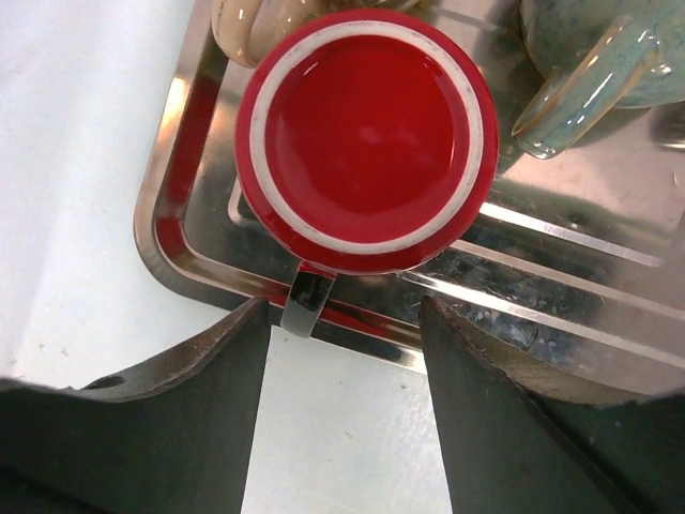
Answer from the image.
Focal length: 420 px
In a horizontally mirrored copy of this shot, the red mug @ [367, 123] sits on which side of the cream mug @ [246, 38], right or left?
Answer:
left
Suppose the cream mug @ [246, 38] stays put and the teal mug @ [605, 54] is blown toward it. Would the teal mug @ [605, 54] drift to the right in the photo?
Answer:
no
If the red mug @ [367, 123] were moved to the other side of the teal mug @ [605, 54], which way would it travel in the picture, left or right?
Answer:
right
